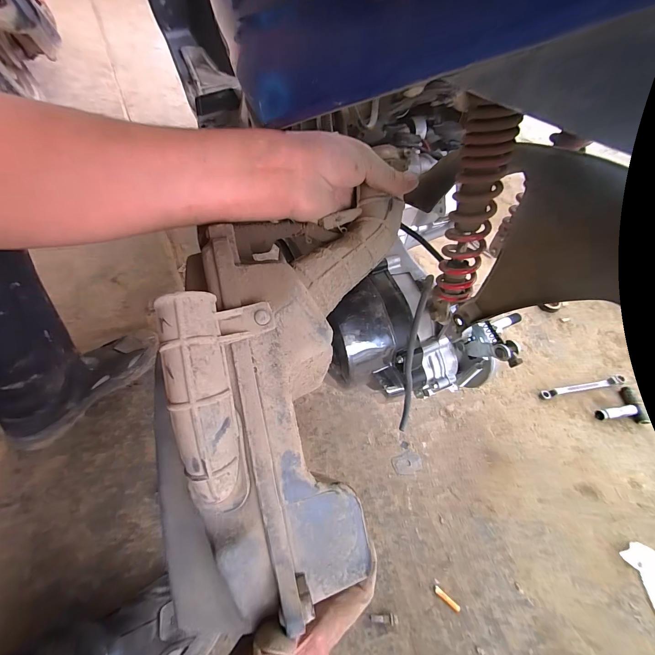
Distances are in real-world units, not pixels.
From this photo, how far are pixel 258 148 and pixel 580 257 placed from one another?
0.260 meters

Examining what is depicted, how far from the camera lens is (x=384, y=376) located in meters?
0.387

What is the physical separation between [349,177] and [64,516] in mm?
647

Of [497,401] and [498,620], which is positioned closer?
[498,620]

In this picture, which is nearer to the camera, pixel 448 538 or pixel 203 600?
pixel 203 600

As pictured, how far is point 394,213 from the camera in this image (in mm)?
314

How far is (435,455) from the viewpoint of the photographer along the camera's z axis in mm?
588

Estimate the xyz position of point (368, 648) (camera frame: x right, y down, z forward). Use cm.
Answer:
(5.8, 45.1, 43.5)

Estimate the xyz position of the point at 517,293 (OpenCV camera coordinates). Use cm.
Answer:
(17.4, -3.1, 28.4)

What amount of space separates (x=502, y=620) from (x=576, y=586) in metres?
0.133

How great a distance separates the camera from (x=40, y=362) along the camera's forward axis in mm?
463

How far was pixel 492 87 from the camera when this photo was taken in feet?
0.456

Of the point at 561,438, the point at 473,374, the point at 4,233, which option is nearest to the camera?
the point at 4,233

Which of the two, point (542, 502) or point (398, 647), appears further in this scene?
point (542, 502)

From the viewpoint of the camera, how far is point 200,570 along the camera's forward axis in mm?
208

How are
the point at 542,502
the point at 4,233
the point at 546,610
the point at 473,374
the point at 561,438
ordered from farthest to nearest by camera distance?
the point at 561,438
the point at 542,502
the point at 546,610
the point at 473,374
the point at 4,233

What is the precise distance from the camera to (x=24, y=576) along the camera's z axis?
44.4 cm

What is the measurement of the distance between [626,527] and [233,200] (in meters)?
0.780

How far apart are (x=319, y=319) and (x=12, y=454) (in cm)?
65.0

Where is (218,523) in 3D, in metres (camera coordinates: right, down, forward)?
(-0.071, 0.126, 0.200)

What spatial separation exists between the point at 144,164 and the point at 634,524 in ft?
2.781

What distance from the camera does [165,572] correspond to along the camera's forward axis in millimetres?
454

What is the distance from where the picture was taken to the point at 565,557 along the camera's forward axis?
19.70 inches
